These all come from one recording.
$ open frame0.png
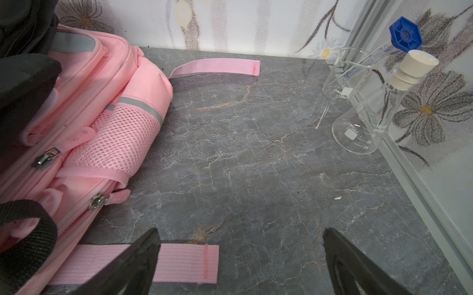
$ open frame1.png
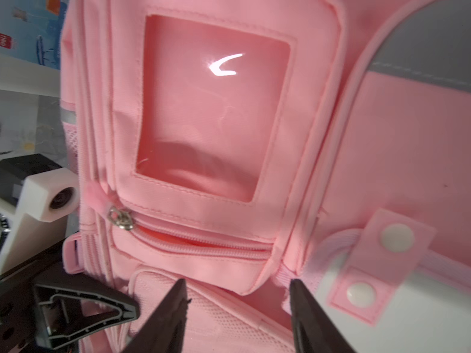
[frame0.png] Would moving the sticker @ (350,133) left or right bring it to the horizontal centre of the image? left
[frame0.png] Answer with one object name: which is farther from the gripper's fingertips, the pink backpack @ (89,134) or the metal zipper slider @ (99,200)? the pink backpack
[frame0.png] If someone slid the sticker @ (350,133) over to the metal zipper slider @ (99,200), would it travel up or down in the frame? down
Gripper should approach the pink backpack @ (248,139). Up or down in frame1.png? up
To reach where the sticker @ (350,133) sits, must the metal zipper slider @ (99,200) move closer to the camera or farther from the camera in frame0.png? farther
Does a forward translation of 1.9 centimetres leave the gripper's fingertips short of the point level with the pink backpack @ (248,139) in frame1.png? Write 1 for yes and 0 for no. 1
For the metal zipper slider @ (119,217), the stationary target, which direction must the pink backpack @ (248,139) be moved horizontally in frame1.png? left
